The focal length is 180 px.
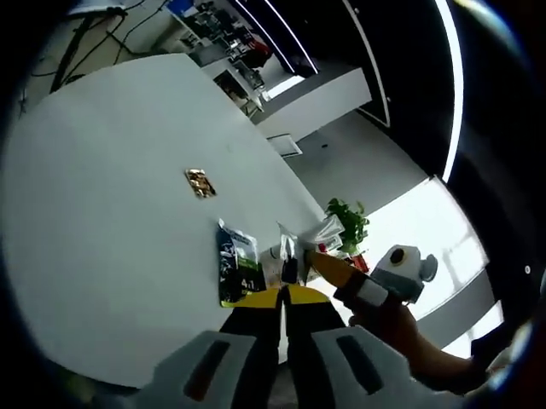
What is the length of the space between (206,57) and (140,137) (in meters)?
1.866

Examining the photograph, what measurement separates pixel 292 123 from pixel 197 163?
282.7 cm

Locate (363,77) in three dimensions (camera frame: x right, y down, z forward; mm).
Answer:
(1498, -2178, 2254)

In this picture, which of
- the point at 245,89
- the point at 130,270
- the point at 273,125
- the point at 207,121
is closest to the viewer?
the point at 130,270

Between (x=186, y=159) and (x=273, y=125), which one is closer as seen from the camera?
(x=186, y=159)

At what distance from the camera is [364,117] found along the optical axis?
11.006 ft

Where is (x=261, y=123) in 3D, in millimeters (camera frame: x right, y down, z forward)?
(-246, -1304, 2733)

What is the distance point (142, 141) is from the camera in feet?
0.766

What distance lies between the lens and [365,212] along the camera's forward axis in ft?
8.349

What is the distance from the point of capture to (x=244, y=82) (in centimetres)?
241.6

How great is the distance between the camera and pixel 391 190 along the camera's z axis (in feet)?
8.048

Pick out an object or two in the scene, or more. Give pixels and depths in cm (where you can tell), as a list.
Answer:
- potted plant (349, 223): 107.0 cm
- white table (102, 197)

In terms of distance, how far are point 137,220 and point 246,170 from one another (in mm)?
429

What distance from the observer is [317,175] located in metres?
3.268

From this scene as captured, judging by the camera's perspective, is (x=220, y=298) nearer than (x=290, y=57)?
Yes

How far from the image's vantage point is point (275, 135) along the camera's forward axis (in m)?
2.963

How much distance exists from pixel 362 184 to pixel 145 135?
3.016 metres

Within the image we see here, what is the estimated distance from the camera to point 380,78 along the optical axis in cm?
203.2
